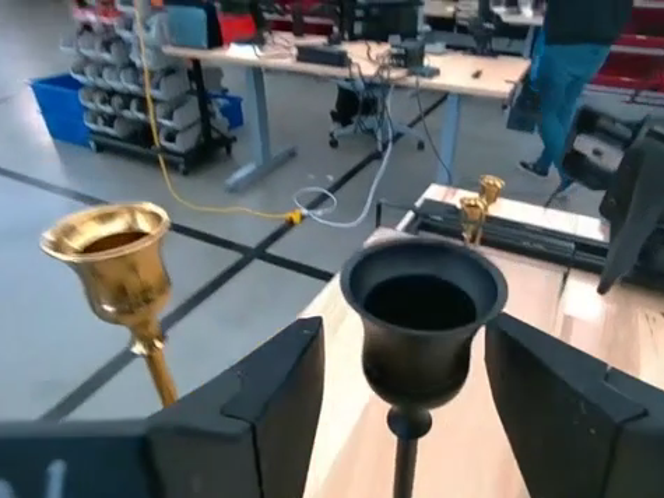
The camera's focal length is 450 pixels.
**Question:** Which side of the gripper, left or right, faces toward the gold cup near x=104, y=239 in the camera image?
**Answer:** left

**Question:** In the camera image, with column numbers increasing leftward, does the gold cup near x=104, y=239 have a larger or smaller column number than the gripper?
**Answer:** larger

